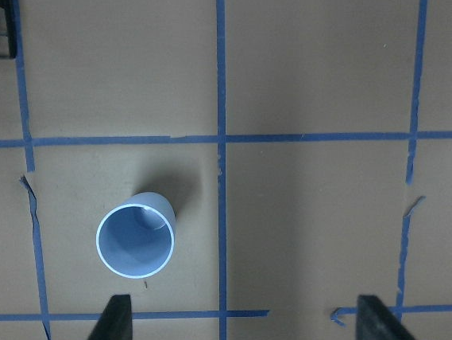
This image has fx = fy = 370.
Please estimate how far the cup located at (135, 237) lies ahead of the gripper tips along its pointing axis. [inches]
I'd say 10.3 inches.
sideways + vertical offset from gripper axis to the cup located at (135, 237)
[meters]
Move 0.102 meters to the left and 0.047 meters down.
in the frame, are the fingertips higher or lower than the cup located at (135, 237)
In the frame, the fingertips appear lower than the cup located at (135, 237).
